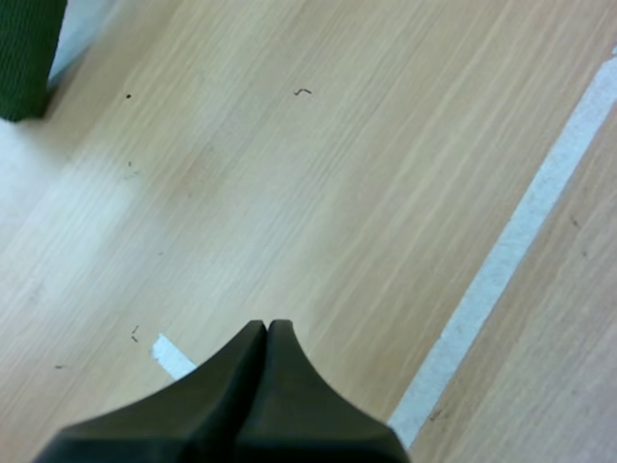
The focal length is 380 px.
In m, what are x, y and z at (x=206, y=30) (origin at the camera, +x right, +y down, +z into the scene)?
(-0.067, -0.128, 0.233)

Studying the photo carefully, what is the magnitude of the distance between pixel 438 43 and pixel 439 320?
0.447 ft

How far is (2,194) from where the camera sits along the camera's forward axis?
0.247m

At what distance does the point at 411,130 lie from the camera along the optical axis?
18.0cm

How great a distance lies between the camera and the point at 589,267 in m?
0.146

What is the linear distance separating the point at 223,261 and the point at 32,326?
12.5 centimetres

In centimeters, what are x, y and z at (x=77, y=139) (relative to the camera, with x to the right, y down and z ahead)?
(-15.3, -6.2, 24.1)

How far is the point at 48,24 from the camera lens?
9.47 inches

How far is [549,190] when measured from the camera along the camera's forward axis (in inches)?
6.16

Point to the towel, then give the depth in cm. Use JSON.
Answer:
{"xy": [24, 58], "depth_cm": 23.9}

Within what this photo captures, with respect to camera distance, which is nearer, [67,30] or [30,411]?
[30,411]

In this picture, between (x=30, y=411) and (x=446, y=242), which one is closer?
(x=446, y=242)

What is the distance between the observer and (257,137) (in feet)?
0.665

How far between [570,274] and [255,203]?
143 millimetres

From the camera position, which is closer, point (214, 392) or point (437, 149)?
point (214, 392)

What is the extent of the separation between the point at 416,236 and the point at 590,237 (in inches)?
2.65

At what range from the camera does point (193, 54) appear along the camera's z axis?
0.757 feet

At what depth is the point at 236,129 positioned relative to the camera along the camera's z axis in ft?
0.682
